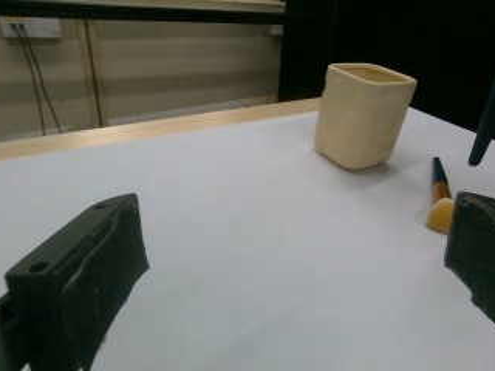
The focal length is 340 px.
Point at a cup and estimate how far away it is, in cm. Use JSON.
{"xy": [367, 93], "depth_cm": 34.8}
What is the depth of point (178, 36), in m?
1.460
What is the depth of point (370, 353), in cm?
20.8
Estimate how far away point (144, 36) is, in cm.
137.9
